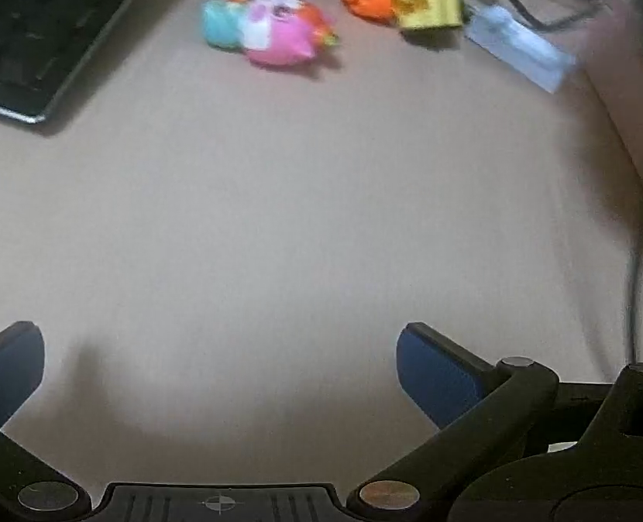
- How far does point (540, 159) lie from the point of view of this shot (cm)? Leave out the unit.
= 30.6
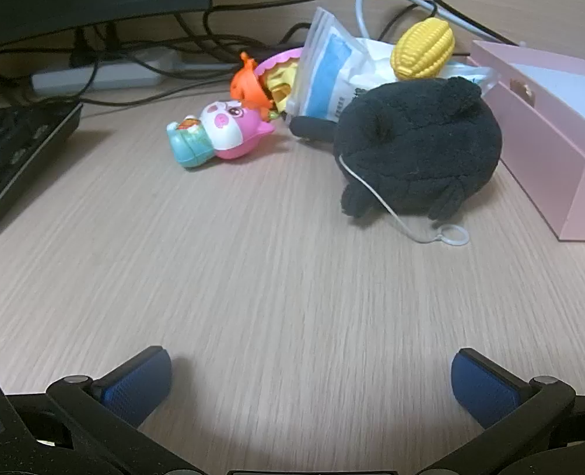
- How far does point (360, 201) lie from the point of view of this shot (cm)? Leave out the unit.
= 21.5
